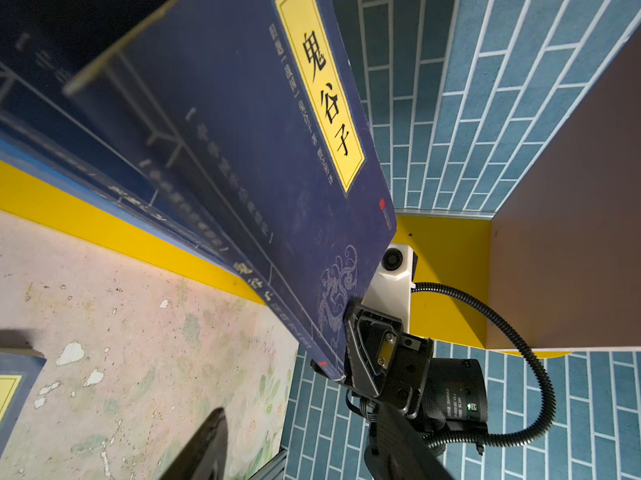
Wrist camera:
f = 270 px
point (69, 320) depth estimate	215 mm
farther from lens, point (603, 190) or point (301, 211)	point (603, 190)
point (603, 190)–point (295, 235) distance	246 mm
